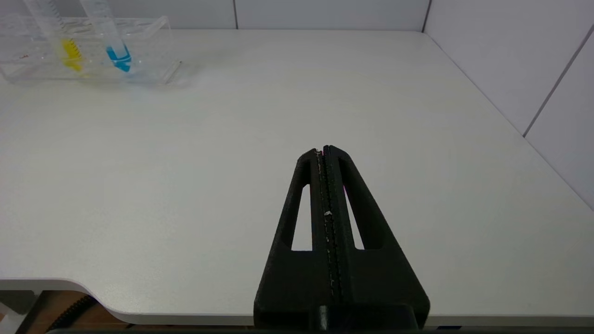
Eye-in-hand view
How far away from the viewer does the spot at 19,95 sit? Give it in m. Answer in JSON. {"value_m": 0.468}
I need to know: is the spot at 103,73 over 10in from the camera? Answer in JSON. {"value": true}
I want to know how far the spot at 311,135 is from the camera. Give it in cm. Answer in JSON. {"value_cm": 40.2}
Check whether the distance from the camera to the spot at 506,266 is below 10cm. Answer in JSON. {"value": false}
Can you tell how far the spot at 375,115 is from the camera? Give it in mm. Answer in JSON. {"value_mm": 440}
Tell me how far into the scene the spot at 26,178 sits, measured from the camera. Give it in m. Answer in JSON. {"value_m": 0.335}
